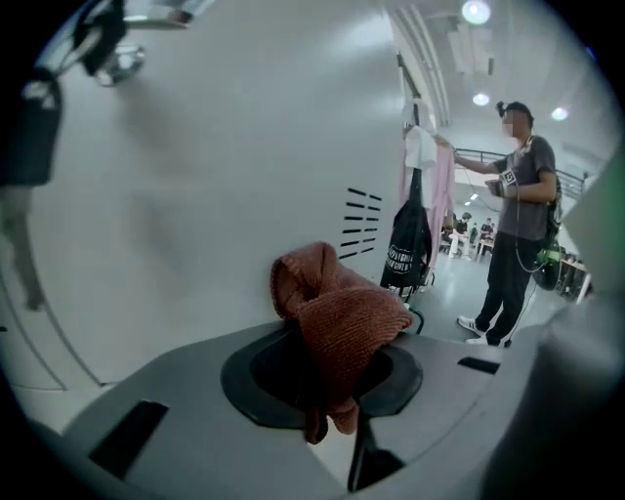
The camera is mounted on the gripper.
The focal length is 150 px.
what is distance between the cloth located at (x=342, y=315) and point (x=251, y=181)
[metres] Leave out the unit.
0.080
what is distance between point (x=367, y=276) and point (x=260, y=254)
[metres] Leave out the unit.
0.144
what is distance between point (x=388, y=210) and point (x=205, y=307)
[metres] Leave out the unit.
0.198
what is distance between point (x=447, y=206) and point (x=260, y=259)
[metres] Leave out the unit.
1.246
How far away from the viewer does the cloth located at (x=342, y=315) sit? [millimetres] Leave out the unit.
72
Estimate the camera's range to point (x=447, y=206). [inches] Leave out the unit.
31.7
